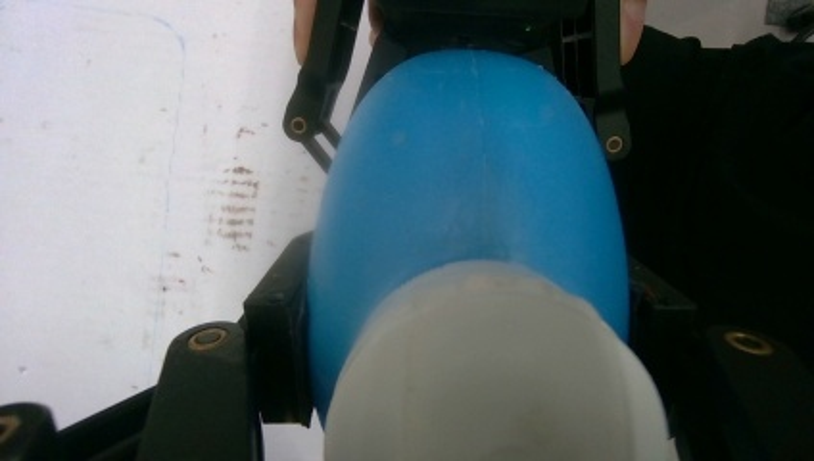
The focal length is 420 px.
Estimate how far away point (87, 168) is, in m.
0.359
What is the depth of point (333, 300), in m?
0.071
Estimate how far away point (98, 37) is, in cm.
35.3
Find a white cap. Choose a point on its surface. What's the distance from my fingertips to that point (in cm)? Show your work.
Where the fingertips would meet: pixel (442, 258), depth ~ 11.4 cm
White cap: pixel (492, 373), depth ~ 5.0 cm
Ahead = object depth - fingertip depth = 5.0 - 11.4 = -6.4 cm
Right of the fingertips ~ 0.1 cm
Down from the fingertips ~ 1.0 cm
Total distance = sqrt(ahead**2 + right**2 + down**2) = sqrt((-6.4)**2 + 0.1**2 + 1.0**2) = 6.5 cm
